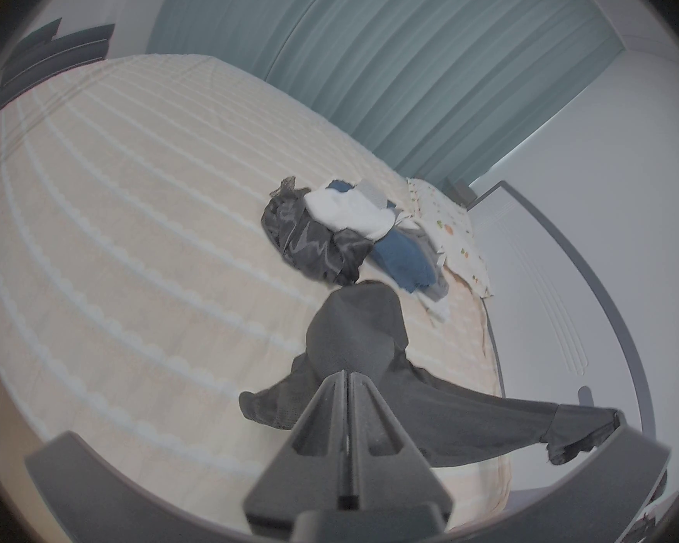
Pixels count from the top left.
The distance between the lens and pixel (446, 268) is 69 cm.
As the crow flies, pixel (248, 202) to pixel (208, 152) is 17 cm.
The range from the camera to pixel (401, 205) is 77 cm.
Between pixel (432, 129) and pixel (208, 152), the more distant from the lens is pixel (432, 129).
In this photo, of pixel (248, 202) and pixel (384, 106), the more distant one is pixel (384, 106).
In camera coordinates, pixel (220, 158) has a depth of 35 cm.
